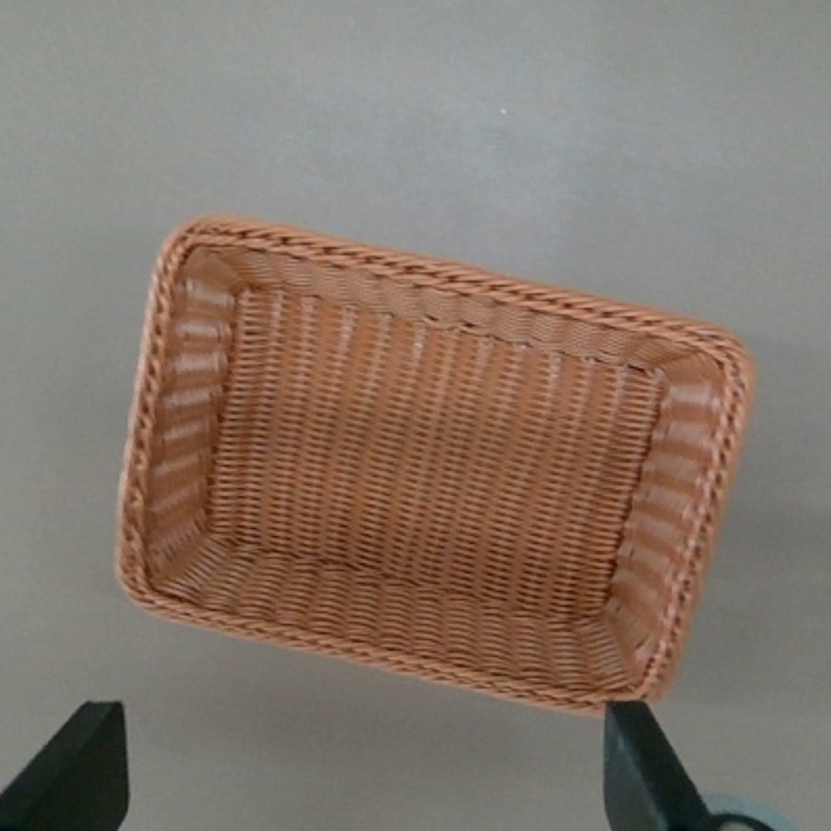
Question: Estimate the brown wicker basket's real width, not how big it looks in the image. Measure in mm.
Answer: 243 millimetres.

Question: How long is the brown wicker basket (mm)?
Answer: 344 millimetres.

